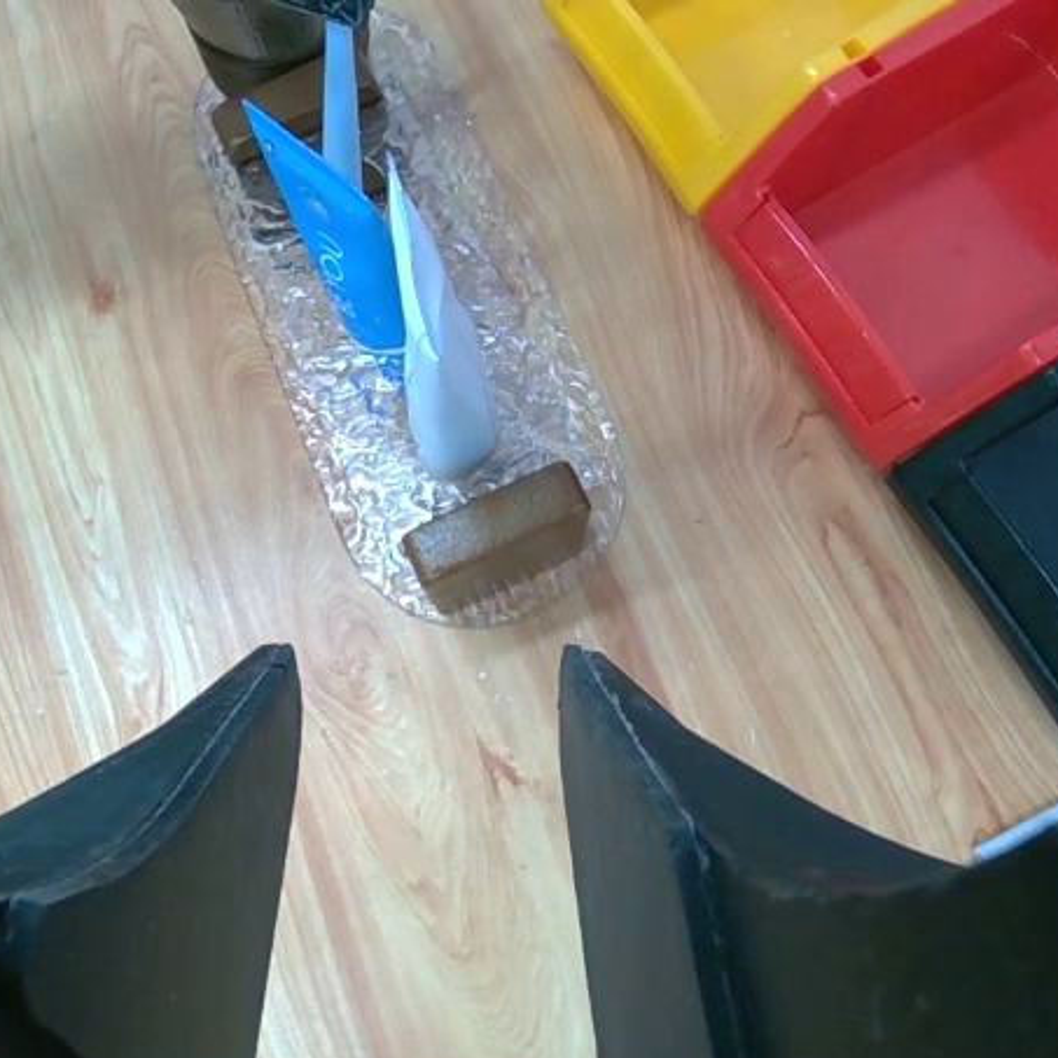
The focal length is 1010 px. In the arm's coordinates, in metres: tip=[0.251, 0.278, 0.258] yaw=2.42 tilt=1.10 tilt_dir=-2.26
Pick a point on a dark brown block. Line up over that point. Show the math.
Dark brown block: pixel (496, 533)
Where the gripper would land: (456, 744)
Gap right in the picture ≈ 0.017 m
Gap up in the picture ≈ 0.061 m
Picture right, in the arm's axes = (cos(yaw), sin(yaw)) = (cos(2.42), sin(2.42)) = (-0.751, 0.661)
Picture up, in the arm's axes = (-sin(yaw), cos(yaw)) = (-0.661, -0.751)
Move = gap right × picture right + gap up × picture up = 0.017 × (-0.751, 0.661) + 0.061 × (-0.661, -0.751) = (-0.053, -0.035) m
New position = tip + move = (0.251, 0.278) + (-0.053, -0.035) = (0.198, 0.243) m
Length of the move = √((-0.053)² + (-0.035)²) = 0.064 m
Lined up before moving (within 0.02 m)? 0.064 ≥ 0.02, so no
